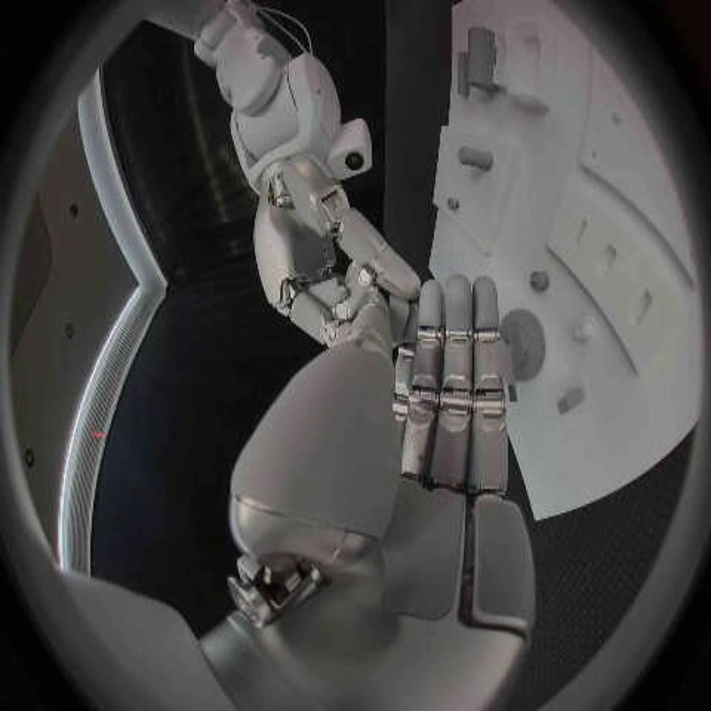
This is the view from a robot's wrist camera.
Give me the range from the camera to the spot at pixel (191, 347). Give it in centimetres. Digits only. 91.6
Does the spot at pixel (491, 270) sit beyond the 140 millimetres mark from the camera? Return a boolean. True
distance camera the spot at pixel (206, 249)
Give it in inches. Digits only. 49.5
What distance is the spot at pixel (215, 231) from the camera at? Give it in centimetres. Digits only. 120.7
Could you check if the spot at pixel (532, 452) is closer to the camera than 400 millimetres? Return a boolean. True
